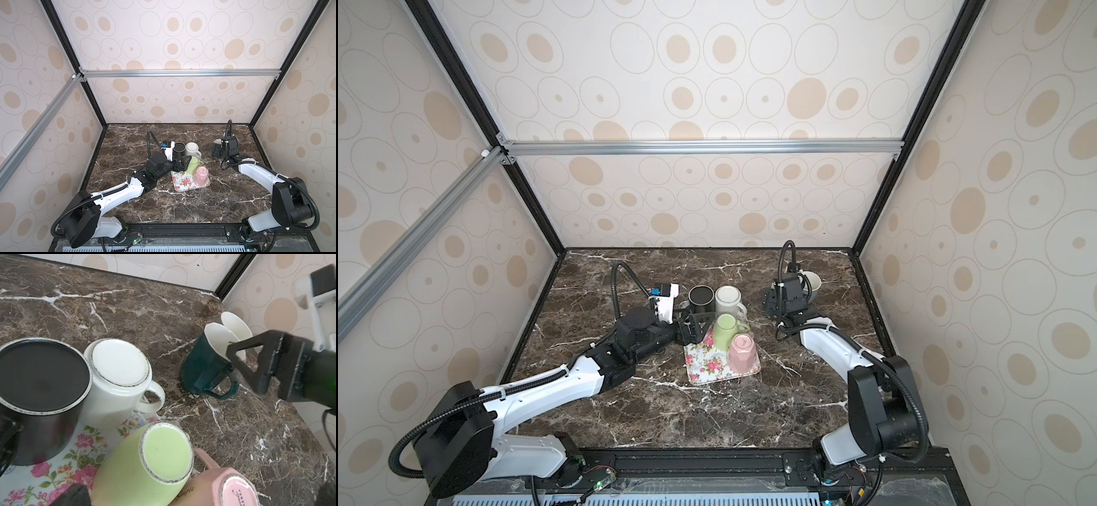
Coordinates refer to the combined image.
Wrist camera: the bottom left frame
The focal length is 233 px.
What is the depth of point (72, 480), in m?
0.252
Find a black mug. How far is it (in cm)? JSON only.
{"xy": [35, 402], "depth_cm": 18.7}
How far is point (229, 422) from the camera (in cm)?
44.8
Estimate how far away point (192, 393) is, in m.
0.437
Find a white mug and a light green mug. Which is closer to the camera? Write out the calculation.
White mug: pixel (120, 383), depth ≈ 25.8 cm
Light green mug: pixel (146, 473), depth ≈ 19.9 cm
Compare the depths: 19.9 < 25.8
Closer to the camera: light green mug
